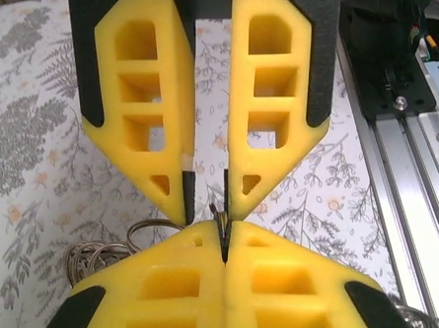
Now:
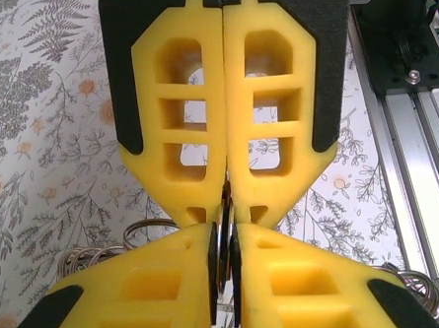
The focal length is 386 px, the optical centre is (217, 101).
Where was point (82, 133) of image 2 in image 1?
[94, 163]
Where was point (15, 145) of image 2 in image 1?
[32, 175]
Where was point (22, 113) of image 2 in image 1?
[39, 146]
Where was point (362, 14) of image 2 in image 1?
[352, 45]
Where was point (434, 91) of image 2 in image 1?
[421, 115]
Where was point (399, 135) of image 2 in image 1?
[388, 158]
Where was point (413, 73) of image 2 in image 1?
[400, 99]
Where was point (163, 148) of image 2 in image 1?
moved
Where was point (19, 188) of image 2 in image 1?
[36, 216]
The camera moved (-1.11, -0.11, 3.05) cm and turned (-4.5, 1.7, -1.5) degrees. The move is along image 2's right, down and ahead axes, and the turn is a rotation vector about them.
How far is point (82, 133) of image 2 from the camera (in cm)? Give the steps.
In image 1: (94, 163)
Lens distortion: small
Without the rotation = (94, 163) rotated by (4.5, -1.7, 1.5) degrees = (81, 129)
Shift in y = 129 − 133 = -4 px, too small to triangulate
Depth by eye ≈ 40.4 cm
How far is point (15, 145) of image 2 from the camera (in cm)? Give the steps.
In image 1: (32, 175)
Lens distortion: small
Without the rotation = (32, 175) rotated by (4.5, -1.7, 1.5) degrees = (18, 140)
Shift in y = 140 − 145 = -5 px, too small to triangulate
Depth by eye ≈ 41.0 cm
